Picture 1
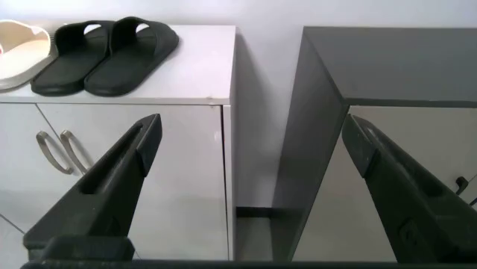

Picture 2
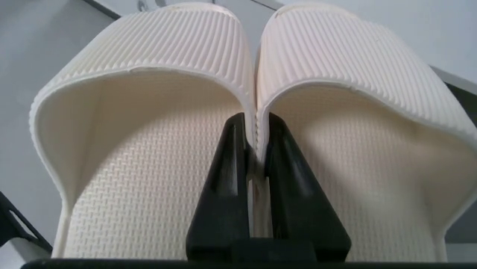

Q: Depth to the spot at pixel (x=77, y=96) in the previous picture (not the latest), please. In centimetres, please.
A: 38.2 centimeters
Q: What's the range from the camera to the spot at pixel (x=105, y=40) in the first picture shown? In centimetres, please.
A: 46.6 centimeters
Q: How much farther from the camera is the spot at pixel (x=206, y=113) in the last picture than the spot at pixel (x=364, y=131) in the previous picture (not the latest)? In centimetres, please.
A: 2.4 centimeters
